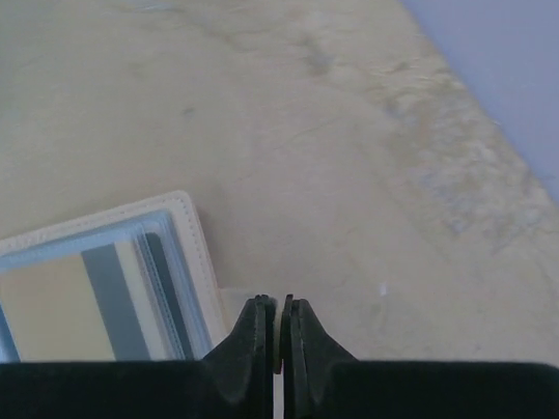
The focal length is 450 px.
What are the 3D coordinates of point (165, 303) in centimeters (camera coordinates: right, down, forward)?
(-5.1, 4.2, 20.2)

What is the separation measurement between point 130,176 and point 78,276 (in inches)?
1.85

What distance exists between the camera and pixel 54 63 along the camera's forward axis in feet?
0.605

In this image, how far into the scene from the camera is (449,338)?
0.942 ft

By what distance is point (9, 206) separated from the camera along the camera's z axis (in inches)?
6.97

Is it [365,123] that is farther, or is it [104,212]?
[365,123]

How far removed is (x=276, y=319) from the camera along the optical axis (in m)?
0.115

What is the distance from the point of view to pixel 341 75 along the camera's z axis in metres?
0.250

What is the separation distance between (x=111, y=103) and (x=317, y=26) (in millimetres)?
118

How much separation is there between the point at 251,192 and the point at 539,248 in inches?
9.35

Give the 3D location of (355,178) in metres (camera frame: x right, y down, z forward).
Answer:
(0.043, -0.017, 0.254)

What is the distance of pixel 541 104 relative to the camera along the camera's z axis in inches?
10.98

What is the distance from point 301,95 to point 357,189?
0.061m

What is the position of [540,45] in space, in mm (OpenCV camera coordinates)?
(146, -92, 247)

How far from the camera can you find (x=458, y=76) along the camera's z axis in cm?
29.3

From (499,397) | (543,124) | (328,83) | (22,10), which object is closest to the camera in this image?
(499,397)

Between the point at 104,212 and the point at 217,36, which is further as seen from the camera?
the point at 217,36

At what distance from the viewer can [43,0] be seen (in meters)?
0.183

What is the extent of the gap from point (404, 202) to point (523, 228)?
0.377ft

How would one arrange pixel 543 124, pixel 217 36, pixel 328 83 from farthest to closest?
pixel 543 124, pixel 328 83, pixel 217 36

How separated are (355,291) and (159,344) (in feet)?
0.361

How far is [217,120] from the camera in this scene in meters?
0.217

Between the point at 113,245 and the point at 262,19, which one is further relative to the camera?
the point at 262,19
